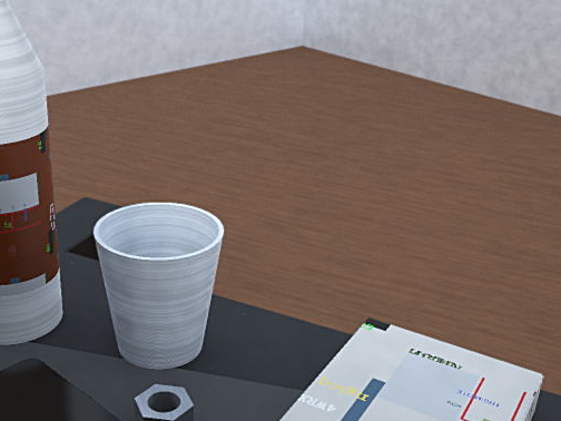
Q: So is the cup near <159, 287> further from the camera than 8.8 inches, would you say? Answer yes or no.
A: yes
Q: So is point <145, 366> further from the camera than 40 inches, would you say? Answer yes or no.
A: no
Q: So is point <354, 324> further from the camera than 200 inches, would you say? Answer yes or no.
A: no
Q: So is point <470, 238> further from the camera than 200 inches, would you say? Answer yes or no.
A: no
